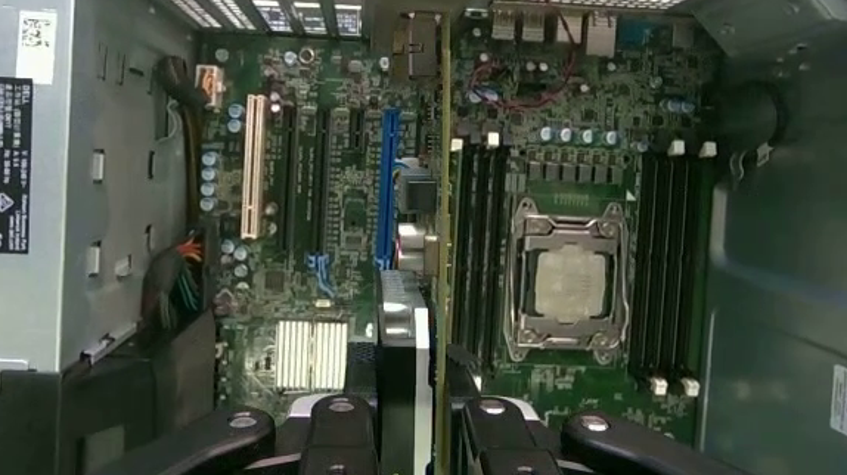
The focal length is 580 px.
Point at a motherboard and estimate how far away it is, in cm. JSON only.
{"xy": [576, 157], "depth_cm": 36.3}
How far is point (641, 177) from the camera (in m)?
0.36
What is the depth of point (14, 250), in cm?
21.1
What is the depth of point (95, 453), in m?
0.23
